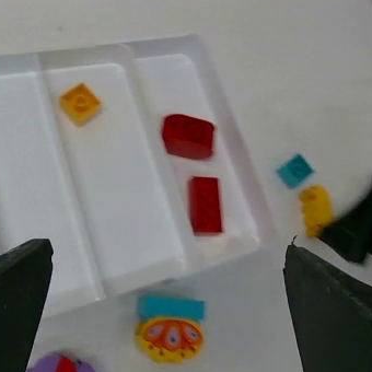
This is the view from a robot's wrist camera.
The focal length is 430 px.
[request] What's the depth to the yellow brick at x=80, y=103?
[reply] Around 46.3 cm.
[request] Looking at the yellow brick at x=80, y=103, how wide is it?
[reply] I'd estimate 3.7 cm.
